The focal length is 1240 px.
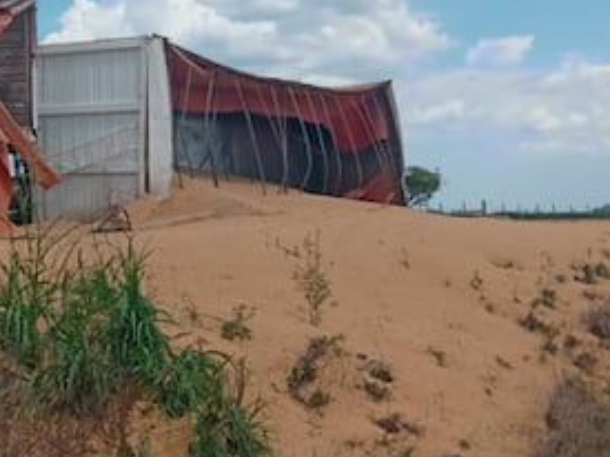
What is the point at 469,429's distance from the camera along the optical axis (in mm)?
7237

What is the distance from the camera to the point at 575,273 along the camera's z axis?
11057 millimetres

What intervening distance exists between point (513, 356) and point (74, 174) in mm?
7991

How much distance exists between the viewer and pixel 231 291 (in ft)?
26.9

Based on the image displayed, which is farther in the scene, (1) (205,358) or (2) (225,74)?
(2) (225,74)

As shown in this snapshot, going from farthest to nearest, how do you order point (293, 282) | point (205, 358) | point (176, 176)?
point (176, 176) → point (293, 282) → point (205, 358)

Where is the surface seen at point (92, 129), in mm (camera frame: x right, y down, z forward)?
(-2605, -1213, 15129)

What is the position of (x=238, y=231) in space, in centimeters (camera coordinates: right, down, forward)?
(-55, 3, 1036)

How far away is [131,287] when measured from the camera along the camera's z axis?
643 cm

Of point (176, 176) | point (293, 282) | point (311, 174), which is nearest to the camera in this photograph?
point (293, 282)

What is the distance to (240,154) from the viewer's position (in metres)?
17.6

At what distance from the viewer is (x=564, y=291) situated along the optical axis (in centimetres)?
1034

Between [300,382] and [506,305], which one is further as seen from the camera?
[506,305]

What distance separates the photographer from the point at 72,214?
15179 mm

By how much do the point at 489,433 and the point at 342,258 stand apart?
2.60 meters

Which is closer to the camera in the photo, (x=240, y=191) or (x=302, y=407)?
(x=302, y=407)

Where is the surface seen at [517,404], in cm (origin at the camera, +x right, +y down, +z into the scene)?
(122, 103, 770)

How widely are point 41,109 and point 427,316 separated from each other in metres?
7.96

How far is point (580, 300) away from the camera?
10174mm

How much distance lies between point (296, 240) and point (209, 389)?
3.49m

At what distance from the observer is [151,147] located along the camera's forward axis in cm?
1491

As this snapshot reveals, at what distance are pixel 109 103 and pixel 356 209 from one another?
3259 mm

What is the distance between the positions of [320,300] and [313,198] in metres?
8.80
